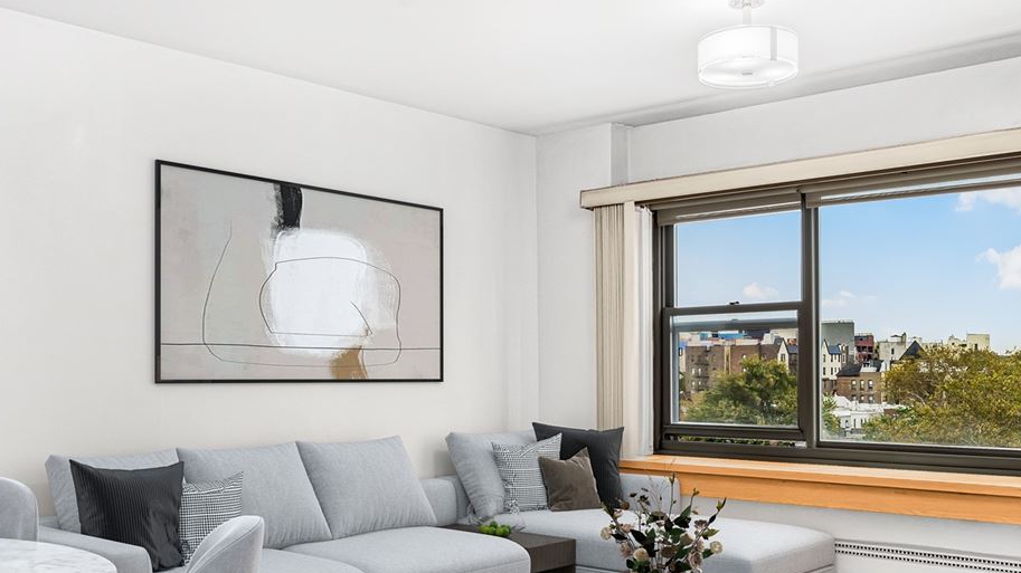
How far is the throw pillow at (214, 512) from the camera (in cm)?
446.1
